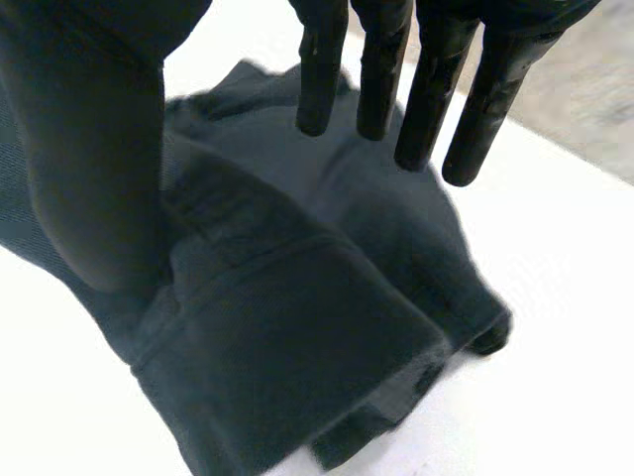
The camera is separated from pixel (x=361, y=34) by 27.8 inches.
The estimated depth of pixel (x=231, y=53) from the camera is 23.7 inches.
Out of pixel (x=536, y=211) and pixel (x=620, y=322), the one further from the camera is pixel (x=536, y=211).
In this image, the depth of pixel (x=623, y=359) is roughly 13.2 inches.
Pixel (x=496, y=374) is at a depth of 12.3 inches.
